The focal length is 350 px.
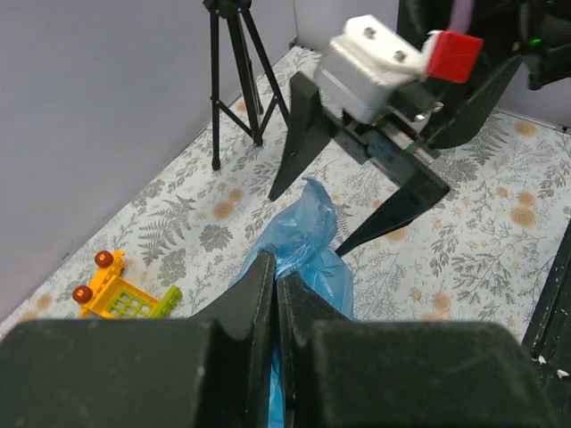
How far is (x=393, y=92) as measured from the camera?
0.539 ft

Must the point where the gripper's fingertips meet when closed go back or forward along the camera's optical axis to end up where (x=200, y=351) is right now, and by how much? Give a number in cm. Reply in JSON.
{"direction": "back", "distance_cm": 11.8}

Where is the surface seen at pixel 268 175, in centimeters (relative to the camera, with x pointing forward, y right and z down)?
(70.6, -1.9, -8.5)

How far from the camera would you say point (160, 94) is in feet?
2.222

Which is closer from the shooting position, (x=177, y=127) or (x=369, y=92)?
(x=369, y=92)

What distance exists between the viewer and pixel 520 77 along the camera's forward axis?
2.261 ft

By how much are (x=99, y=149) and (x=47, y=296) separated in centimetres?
27.9

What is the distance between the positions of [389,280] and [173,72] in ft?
1.830

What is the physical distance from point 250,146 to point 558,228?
58.2 centimetres

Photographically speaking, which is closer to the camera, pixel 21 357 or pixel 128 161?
pixel 21 357

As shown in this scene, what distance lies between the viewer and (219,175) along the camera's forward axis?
721 millimetres

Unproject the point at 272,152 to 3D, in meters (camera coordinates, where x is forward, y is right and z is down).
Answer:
(0.737, -0.012, -0.135)

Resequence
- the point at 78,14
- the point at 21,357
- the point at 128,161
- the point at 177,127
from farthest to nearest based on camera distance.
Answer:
the point at 177,127 > the point at 128,161 > the point at 78,14 > the point at 21,357

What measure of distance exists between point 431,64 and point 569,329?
534 millimetres

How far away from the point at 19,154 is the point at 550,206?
2.849 ft

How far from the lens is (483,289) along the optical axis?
538 mm

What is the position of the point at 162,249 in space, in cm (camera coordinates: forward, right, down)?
(64.3, -21.3, 5.9)

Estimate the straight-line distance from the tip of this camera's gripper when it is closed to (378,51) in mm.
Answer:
106

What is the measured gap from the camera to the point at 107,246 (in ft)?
2.170

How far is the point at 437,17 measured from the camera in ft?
0.698

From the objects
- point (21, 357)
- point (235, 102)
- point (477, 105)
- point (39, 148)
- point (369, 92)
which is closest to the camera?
point (21, 357)

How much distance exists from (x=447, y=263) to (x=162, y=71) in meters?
0.614

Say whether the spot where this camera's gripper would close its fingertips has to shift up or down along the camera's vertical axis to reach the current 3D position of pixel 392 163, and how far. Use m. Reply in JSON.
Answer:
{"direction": "up", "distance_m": 0.055}

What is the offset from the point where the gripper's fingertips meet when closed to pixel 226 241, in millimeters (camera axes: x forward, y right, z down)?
(488, -94, 26)

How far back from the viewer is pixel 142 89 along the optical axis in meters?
0.643

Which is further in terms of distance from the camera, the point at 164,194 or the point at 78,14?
the point at 164,194

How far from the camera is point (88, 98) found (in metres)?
0.569
